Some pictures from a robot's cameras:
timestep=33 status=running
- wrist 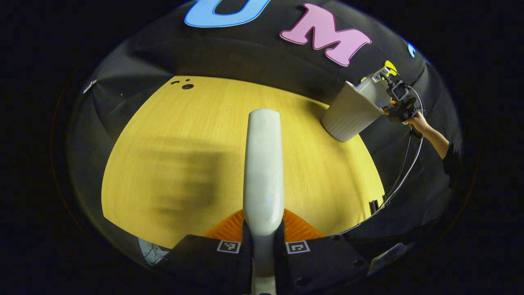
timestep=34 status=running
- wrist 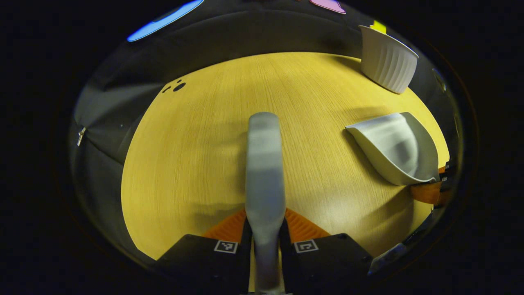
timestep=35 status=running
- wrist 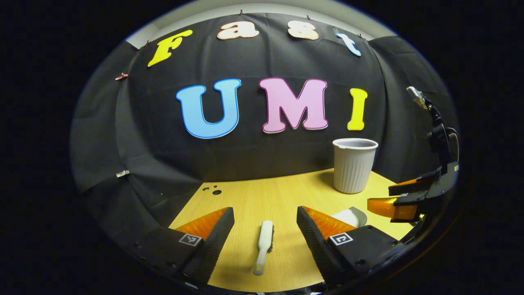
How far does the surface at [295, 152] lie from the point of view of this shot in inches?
26.1 inches
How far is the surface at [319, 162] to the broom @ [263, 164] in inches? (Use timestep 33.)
13.2 inches
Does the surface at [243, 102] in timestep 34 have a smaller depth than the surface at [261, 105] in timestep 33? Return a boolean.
true
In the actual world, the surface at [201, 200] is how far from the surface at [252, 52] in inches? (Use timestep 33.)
23.4 inches
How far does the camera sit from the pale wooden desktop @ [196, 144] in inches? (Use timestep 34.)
8.1 inches
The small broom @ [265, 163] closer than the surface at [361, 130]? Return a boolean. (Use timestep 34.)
true
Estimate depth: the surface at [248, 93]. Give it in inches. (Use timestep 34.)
9.8 inches
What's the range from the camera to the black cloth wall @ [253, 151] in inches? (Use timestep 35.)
25.0 inches
